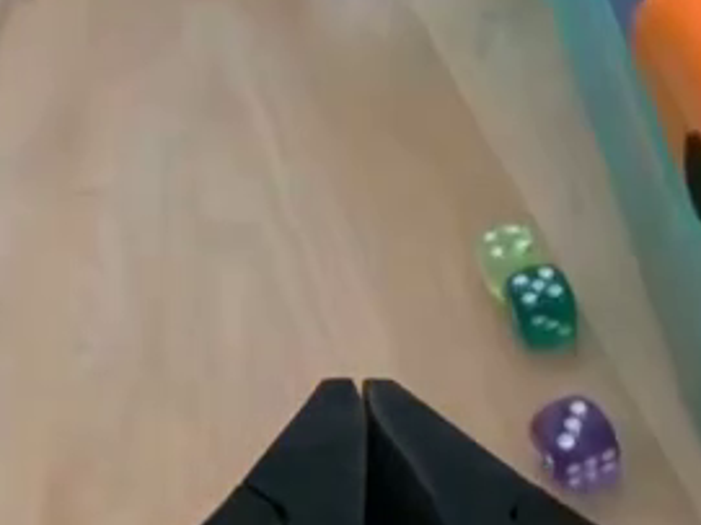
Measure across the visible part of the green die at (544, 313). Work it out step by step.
Real size ~ 2.0 cm
Opposite edges: (530, 267), (555, 348)
Size in pixels = sqrt((555 - 530)**2 + (348 - 267)**2) = 85 px
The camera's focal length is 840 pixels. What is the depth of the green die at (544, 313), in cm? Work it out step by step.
Distance from the camera = focal length * real size / size in pixels = 840 * 2.0 / 85 = 19.8 cm
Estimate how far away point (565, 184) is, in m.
0.241
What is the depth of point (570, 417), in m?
0.176
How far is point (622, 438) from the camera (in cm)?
18.2
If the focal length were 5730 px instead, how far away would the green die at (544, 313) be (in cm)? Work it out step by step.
Distance from the camera = focal length * real size / size in pixels = 5730 * 2.0 / 85 = 134.8 cm
